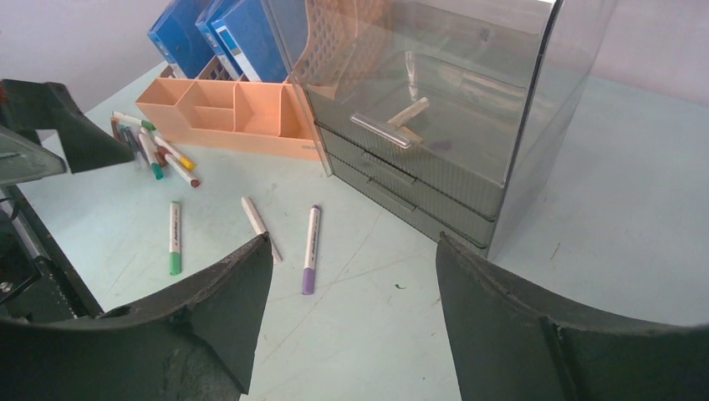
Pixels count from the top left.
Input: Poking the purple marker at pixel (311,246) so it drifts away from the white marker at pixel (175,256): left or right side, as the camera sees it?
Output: Left
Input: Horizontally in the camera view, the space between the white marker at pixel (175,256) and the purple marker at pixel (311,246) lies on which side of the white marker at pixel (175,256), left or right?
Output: Right
